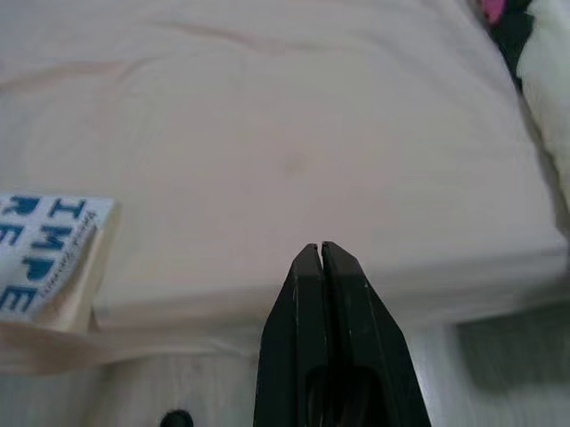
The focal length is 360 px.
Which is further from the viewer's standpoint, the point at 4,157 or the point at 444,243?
the point at 4,157

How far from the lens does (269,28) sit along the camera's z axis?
49.0cm

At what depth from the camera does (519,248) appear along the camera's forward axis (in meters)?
0.334

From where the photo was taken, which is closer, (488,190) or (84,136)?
(488,190)

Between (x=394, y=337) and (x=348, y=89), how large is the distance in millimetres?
398

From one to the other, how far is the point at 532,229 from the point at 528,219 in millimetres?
10

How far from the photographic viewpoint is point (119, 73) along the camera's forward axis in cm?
49.7

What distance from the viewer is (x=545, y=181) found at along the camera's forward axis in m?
0.348

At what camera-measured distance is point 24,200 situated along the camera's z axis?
1.411 feet

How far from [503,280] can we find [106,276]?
1.331 feet

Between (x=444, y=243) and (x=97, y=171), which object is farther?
(x=97, y=171)

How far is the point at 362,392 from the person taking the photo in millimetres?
67

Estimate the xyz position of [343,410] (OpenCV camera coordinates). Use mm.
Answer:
(11, 40, 71)

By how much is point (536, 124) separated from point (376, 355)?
0.399 m

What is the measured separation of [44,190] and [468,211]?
485 millimetres

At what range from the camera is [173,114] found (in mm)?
443

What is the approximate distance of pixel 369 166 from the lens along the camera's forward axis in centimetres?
38.5

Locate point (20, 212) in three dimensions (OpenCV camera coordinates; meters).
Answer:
(-0.311, 0.004, 0.420)

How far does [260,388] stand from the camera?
6.3 cm

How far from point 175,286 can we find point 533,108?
1.350 ft

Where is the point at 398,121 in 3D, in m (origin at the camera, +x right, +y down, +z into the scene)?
(0.125, -0.097, 0.402)
